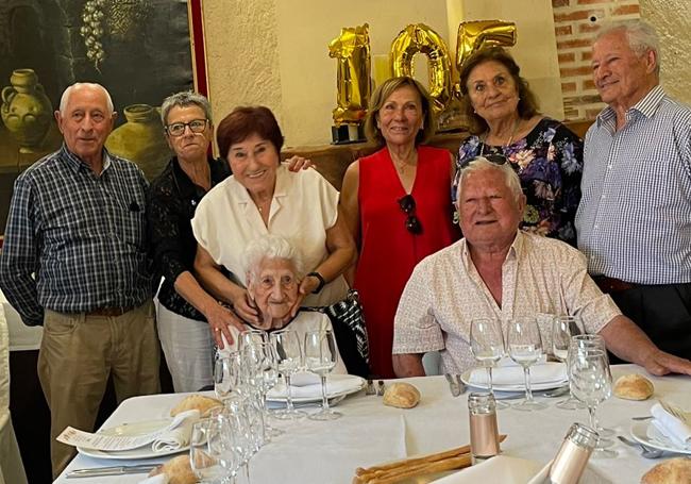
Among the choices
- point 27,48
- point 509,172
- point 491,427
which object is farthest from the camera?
point 27,48

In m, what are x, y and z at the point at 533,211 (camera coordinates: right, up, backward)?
(0.70, 0.11, -3.09)

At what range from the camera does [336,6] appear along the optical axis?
4.68 m

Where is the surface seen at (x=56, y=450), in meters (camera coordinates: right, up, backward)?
(-1.12, -0.81, -3.24)

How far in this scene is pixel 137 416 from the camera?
7.09 ft

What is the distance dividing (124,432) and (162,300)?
1.25 meters

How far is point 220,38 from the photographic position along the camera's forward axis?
4.72 meters

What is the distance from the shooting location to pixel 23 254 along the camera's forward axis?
3.27 meters

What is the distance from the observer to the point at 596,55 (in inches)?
117

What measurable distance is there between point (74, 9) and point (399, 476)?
3838 mm

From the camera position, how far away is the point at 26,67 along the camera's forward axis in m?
4.58

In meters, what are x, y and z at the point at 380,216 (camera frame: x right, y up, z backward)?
(0.14, 0.10, -3.27)

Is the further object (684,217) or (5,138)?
(5,138)

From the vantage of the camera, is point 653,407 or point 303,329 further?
point 303,329

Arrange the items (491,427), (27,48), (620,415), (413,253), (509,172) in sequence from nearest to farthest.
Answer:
(491,427) < (620,415) < (509,172) < (413,253) < (27,48)

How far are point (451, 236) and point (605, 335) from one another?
3.37 feet

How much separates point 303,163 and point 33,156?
7.40ft

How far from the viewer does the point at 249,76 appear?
473 centimetres

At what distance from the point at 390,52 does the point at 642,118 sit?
189cm

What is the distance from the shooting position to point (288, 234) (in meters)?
2.85

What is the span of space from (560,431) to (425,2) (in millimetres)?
3404

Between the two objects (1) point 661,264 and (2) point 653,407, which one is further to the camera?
(1) point 661,264

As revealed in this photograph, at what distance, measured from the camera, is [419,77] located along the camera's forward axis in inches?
183
